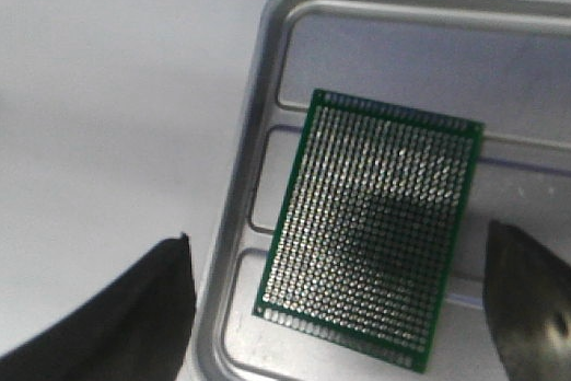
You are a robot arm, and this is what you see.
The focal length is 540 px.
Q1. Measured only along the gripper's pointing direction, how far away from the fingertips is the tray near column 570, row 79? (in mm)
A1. 73 millimeters

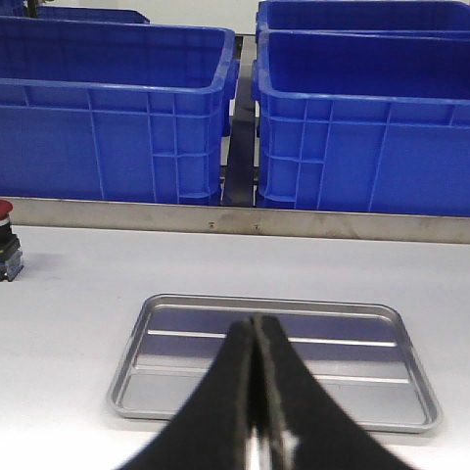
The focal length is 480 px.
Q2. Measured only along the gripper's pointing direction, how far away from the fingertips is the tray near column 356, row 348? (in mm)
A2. 253 millimeters

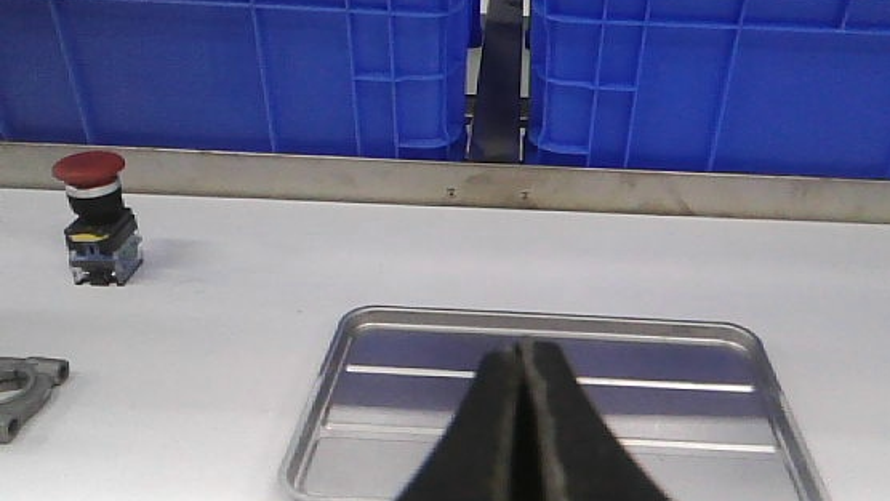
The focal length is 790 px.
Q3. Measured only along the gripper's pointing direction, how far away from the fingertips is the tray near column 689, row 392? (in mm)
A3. 253 millimeters

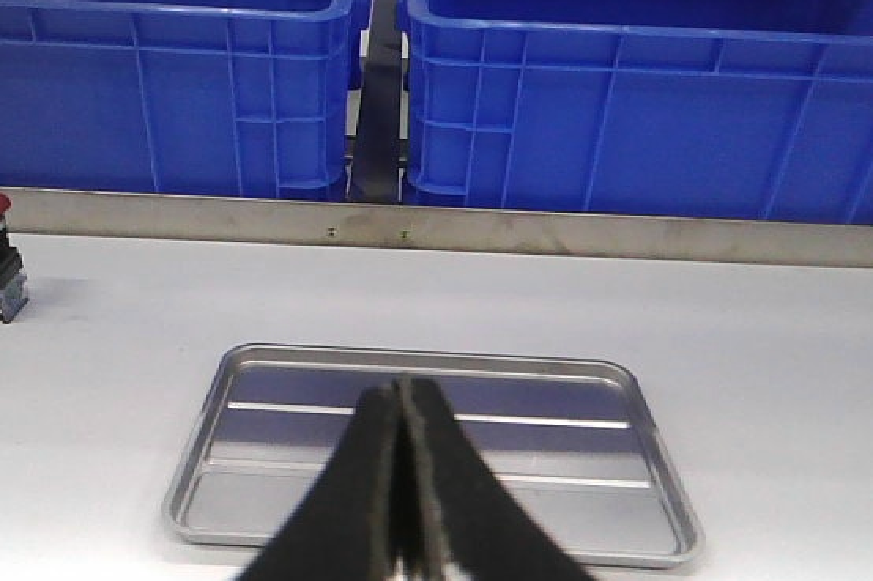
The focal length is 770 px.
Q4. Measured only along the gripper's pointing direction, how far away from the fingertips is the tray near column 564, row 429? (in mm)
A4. 253 millimeters

